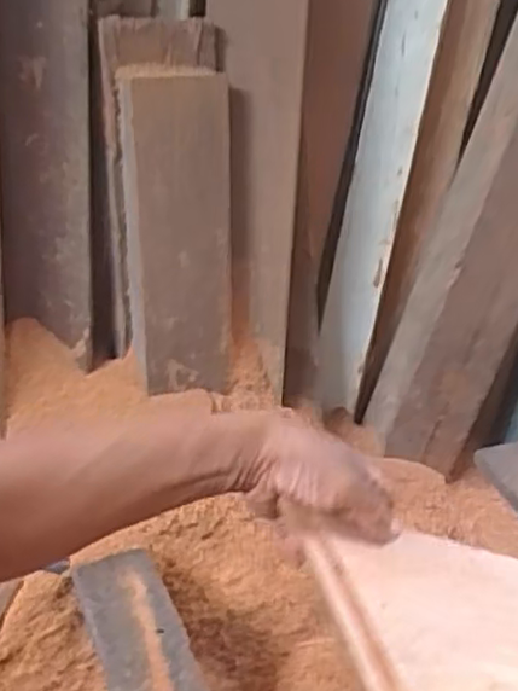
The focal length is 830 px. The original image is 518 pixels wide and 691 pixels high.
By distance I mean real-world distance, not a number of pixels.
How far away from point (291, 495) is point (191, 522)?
0.409 meters

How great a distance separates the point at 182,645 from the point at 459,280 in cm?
62.1

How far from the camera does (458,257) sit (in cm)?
111.6

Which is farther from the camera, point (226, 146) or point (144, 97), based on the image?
point (226, 146)

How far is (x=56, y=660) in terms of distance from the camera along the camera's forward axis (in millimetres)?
821

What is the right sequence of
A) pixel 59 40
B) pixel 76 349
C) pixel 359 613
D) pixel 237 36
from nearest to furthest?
pixel 359 613 < pixel 59 40 < pixel 76 349 < pixel 237 36

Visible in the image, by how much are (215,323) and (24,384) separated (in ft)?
0.781

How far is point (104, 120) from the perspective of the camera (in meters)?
0.867

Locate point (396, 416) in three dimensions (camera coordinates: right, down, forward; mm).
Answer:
(197, 103, 1198)

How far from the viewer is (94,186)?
0.893 metres

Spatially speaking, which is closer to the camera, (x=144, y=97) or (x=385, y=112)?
(x=144, y=97)

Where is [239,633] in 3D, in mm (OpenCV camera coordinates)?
(-22, 326, 911)

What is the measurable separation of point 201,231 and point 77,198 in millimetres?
147

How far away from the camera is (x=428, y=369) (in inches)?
46.59

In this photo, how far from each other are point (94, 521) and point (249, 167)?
60.2cm

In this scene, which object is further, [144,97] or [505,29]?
[505,29]

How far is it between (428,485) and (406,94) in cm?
54.0

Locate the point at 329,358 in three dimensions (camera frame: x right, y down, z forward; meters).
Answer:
(0.099, 0.020, 1.187)

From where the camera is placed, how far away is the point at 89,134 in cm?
87.8

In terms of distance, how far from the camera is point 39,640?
0.816 metres

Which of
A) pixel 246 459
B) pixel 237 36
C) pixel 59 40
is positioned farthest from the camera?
pixel 237 36

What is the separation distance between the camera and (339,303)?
1.181m

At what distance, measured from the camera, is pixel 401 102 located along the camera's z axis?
3.643ft
